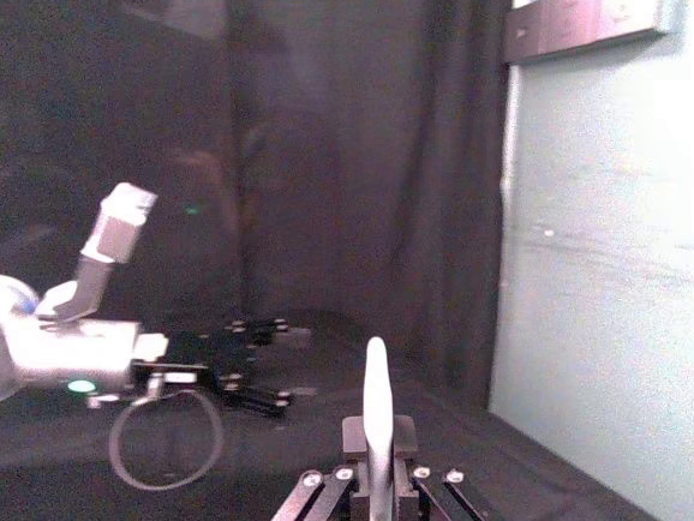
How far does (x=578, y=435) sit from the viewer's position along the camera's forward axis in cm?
81.2

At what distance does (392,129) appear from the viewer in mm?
875

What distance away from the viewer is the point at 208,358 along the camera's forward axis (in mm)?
405

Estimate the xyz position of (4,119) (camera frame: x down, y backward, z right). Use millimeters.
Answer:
(-210, -690, -509)

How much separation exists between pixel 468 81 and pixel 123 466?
79.8 cm

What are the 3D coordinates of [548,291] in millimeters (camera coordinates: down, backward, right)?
(55, -845, 359)

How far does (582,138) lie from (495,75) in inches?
7.91

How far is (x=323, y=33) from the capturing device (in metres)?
0.812

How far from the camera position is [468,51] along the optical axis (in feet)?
2.795

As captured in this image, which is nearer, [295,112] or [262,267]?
[295,112]

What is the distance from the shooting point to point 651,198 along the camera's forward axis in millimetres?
680

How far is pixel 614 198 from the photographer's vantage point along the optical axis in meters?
0.727

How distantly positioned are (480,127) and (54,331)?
755mm

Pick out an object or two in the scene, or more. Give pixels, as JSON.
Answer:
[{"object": "handle", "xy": [375, 415]}]

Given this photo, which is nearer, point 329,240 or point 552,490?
point 552,490

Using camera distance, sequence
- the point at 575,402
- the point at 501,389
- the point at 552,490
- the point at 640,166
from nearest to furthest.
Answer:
the point at 552,490
the point at 640,166
the point at 575,402
the point at 501,389

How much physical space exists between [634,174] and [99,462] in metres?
0.775

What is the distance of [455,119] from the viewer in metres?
0.874
